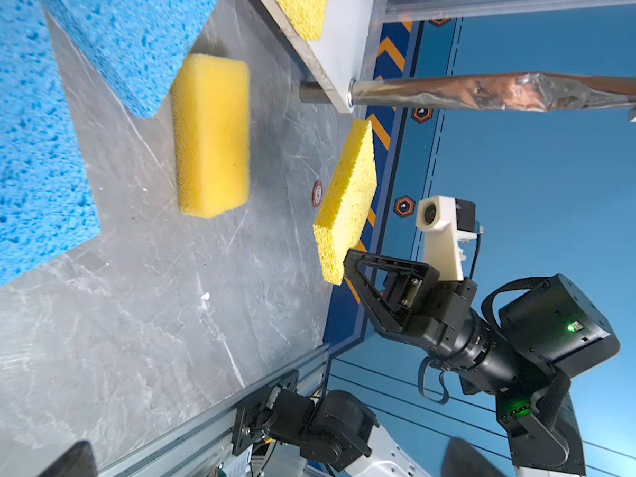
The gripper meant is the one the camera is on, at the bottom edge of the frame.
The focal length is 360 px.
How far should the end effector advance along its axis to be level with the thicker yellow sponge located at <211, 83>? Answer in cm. Looks like 22.6 centimeters.
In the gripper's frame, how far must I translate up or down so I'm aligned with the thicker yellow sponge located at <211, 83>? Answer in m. Move 0.077 meters up.
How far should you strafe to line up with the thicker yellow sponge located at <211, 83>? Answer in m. 0.040 meters left, roughly.
